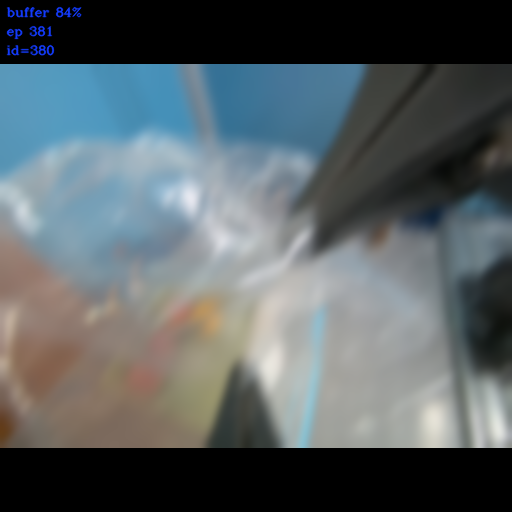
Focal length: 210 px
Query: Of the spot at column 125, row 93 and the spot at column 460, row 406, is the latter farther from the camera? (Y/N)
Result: N.
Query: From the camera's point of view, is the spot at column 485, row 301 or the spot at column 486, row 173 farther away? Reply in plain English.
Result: Out of the spot at column 486, row 173 and the spot at column 485, row 301, the one further from the camera is the spot at column 485, row 301.
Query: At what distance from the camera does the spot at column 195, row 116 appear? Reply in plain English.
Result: The spot at column 195, row 116 sits 0.707 m from the camera.
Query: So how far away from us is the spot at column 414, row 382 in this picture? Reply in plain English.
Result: The spot at column 414, row 382 is at a depth of 0.380 m.
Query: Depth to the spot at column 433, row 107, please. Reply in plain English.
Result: Looking through the camera, the spot at column 433, row 107 is about 0.053 m away.
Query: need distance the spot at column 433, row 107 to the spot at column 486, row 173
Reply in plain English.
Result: Measured point to point, the spot at column 433, row 107 and the spot at column 486, row 173 are 0.038 m apart.
